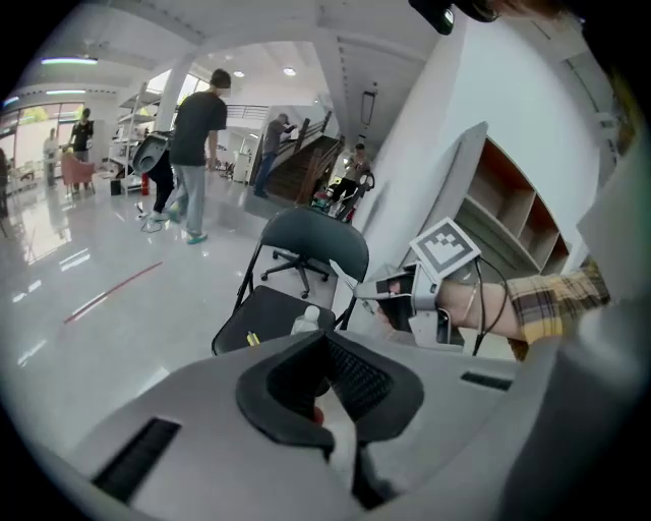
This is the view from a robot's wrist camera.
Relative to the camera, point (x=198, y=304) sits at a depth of 837 mm.
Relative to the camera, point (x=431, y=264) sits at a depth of 165 mm.
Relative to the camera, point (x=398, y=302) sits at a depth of 213 mm.
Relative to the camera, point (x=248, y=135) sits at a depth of 3135 mm.
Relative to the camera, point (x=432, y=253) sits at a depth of 169 mm.
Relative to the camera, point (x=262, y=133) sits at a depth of 2867 mm.
